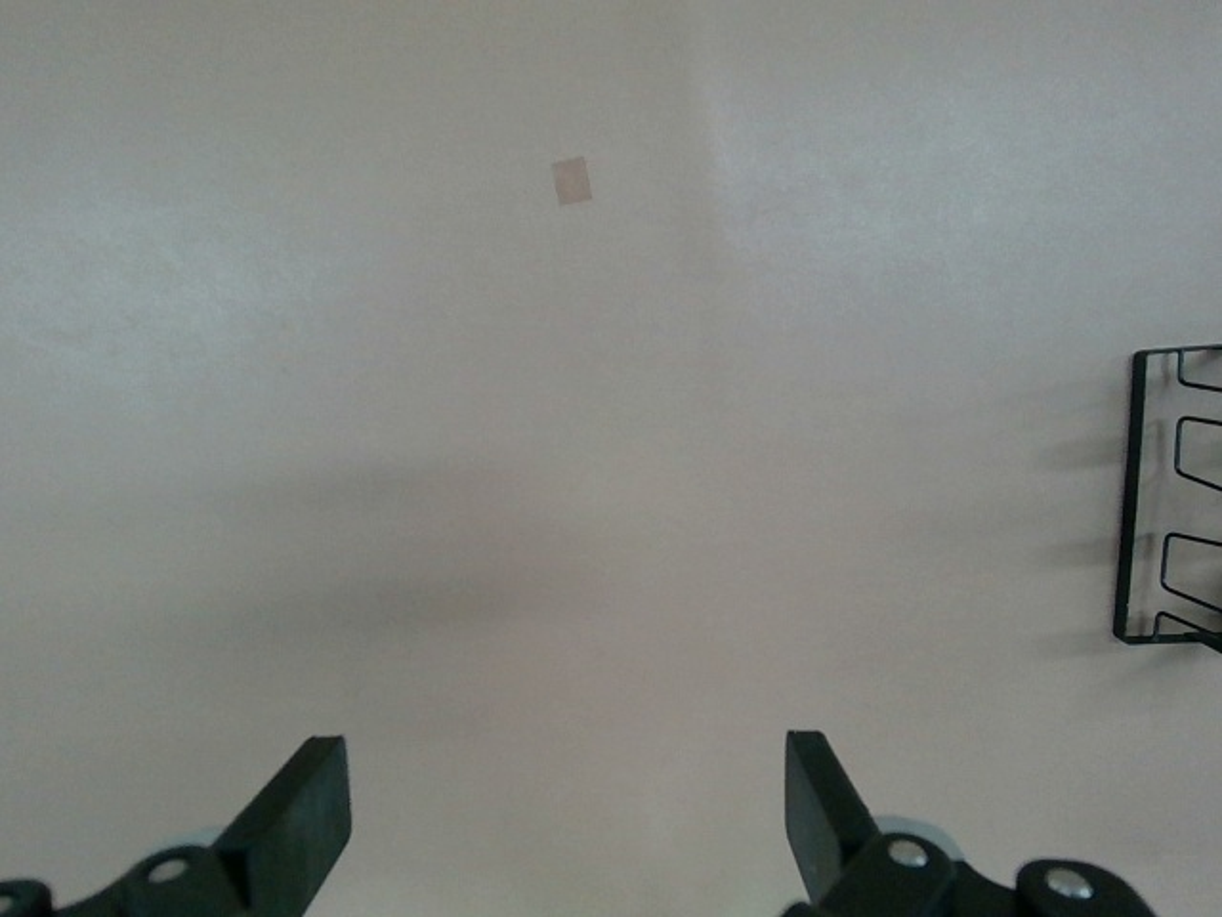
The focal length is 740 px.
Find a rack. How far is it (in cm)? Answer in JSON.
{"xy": [1173, 505], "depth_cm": 55.6}
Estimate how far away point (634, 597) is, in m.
0.578
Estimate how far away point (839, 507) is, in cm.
56.2
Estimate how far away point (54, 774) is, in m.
0.615
